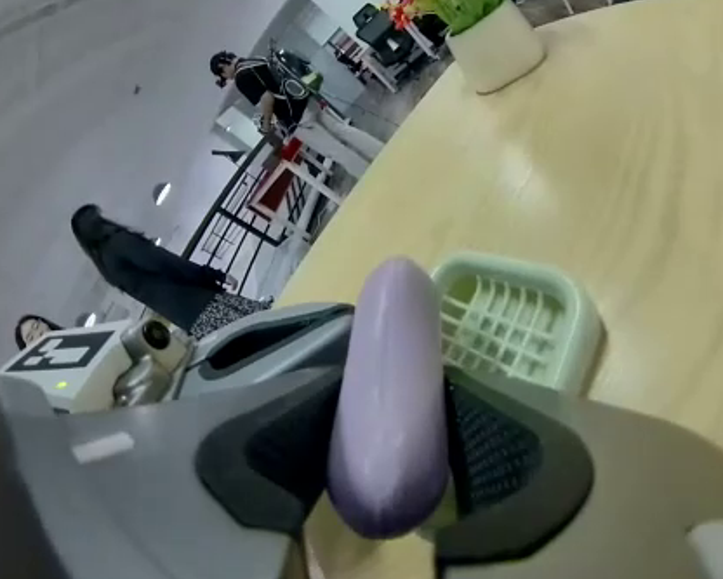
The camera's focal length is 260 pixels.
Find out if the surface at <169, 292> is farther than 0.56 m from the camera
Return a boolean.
true

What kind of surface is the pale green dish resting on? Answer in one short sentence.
It is resting on a light wood-coloured tabletop.

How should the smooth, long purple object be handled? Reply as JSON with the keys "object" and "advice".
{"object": "long purple object", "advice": "Use gentle, even pressure around its middle so it does not slip or get dented."}

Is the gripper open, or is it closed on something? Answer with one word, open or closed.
Closed

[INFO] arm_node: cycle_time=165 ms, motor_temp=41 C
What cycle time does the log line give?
165 ms

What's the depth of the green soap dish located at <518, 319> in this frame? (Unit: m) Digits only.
0.112

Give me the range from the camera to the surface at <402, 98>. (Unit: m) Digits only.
2.688

